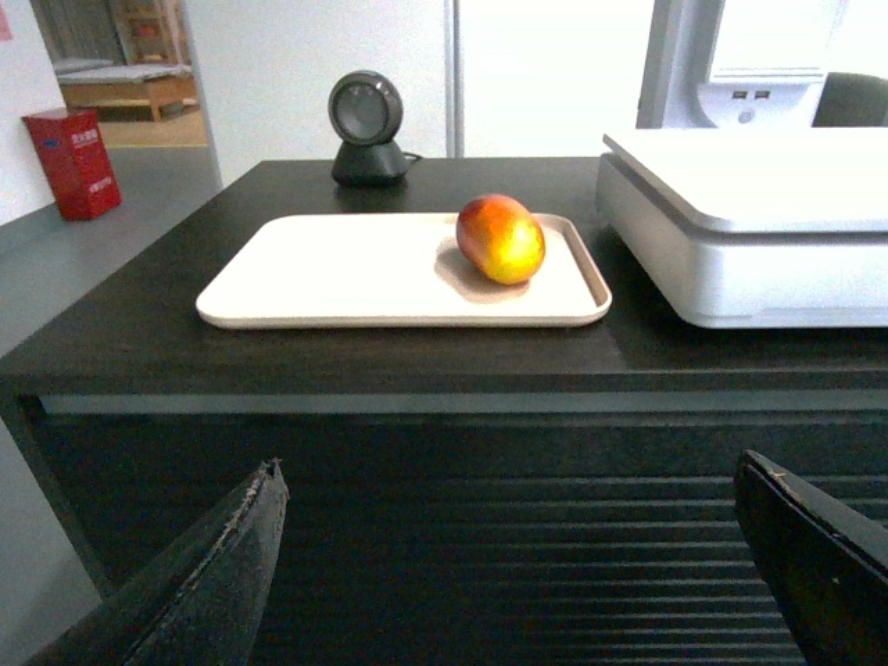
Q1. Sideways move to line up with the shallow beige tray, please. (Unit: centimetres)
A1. 12 cm to the left

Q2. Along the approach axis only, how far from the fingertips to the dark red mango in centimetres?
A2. 33 cm

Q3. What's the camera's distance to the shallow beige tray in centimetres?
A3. 48 cm

